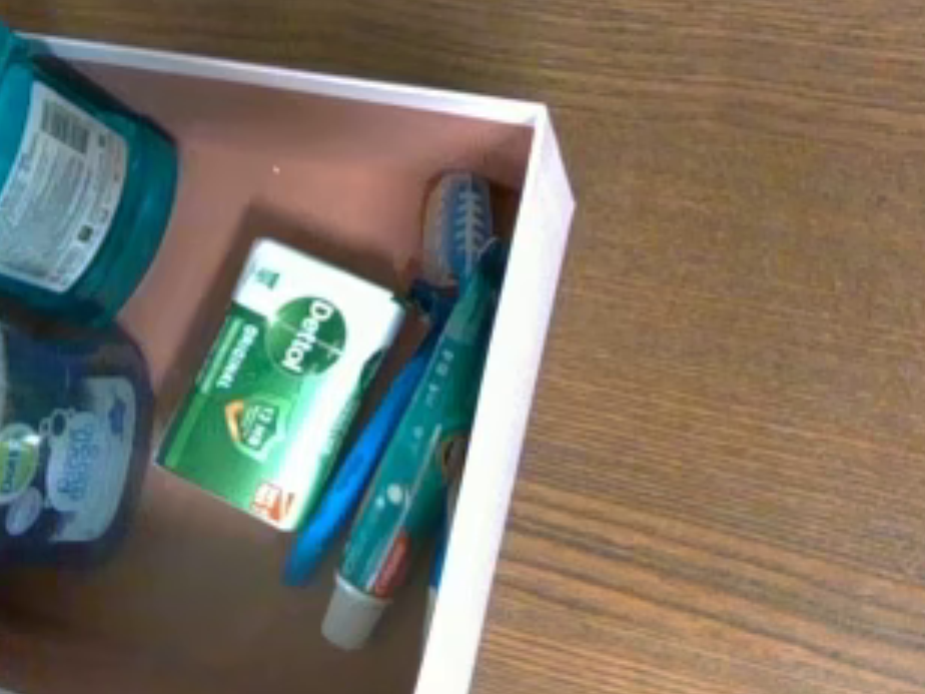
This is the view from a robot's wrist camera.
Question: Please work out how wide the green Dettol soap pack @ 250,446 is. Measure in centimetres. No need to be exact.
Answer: Just about 5 cm.

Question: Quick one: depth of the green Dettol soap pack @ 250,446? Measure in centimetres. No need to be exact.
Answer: 33 cm from the camera.

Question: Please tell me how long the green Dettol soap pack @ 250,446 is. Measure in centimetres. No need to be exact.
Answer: It measures roughly 8 cm.

